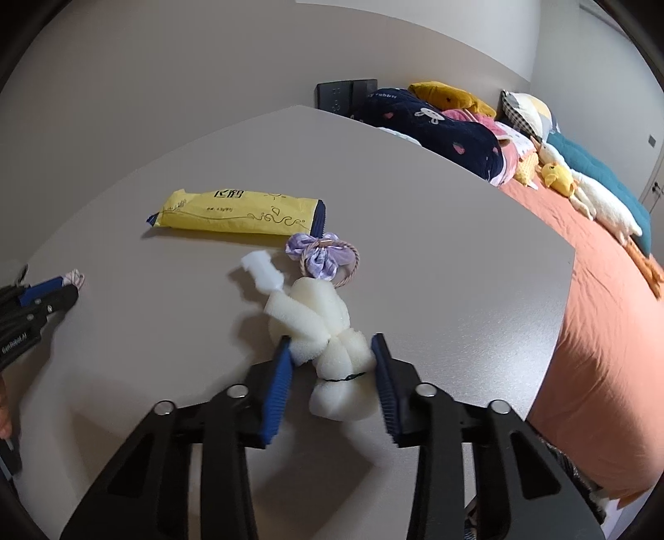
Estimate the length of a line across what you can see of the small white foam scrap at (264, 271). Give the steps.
Real span ~ 1.5 cm
Edges: (253, 279), (274, 265)
Span in pixels = sqrt((274 - 253)**2 + (279 - 265)**2) = 25 px
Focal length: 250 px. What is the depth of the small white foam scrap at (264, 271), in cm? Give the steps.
Depth = focal length * real span / span in pixels = 250 * 1.5 / 25 = 15.0 cm
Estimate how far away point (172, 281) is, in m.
0.154
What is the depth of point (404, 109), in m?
0.375
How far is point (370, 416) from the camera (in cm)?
10.9
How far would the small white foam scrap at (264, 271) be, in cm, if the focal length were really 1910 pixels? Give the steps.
Depth = focal length * real span / span in pixels = 1910 * 1.5 / 25 = 114.6 cm
